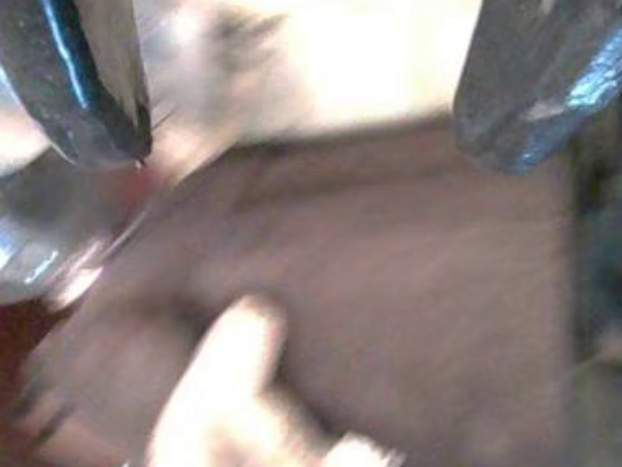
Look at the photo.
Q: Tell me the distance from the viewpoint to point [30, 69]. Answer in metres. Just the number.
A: 0.064
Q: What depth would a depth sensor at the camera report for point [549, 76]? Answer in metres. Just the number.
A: 0.070
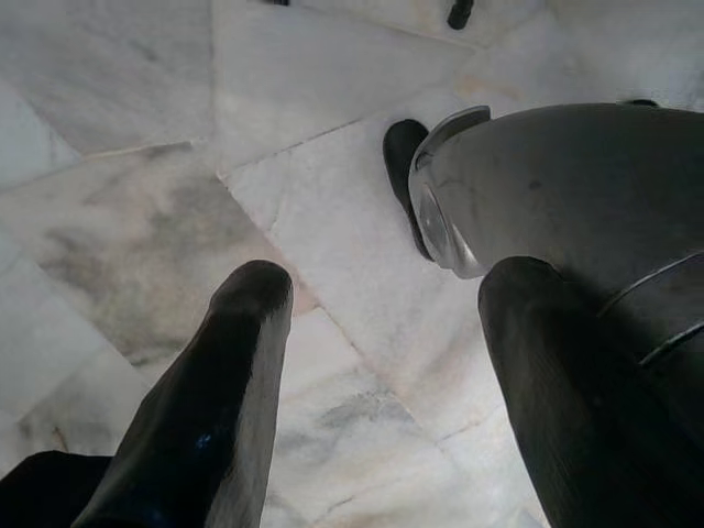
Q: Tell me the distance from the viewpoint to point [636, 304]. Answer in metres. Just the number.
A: 0.078
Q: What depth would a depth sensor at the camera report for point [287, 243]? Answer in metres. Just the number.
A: 0.572
